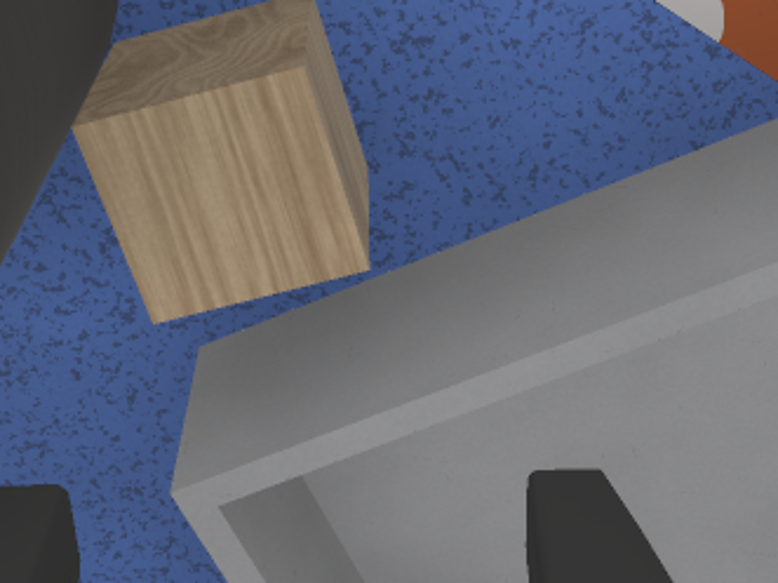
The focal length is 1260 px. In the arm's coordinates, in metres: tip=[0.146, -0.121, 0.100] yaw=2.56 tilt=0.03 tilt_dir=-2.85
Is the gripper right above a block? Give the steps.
Block: at (229, 158)
Where the gripper would land: (318, 233)
Gap right in the image ≈ -0.012 m
Gap up in the image ≈ 0.013 m
Image right, in the arm's axes = (cos(yaw), sin(yaw)) = (cos(2.56), sin(2.56)) = (-0.836, 0.549)
Image up, in the arm's axes = (-sin(yaw), cos(yaw)) = (-0.549, -0.836)
Move = gap right × image right + gap up × image up = -0.012 × (-0.836, 0.549) + 0.013 × (-0.549, -0.836) = (0.003, -0.017) m
Target = tip + move = (0.146, -0.121) + (0.003, -0.017) = (0.149, -0.138) m
Length of the move = √(0.003² + (-0.017)²) = 0.017 m
Lined up (within 0.02 m)? 0.017 < 0.02, so yes
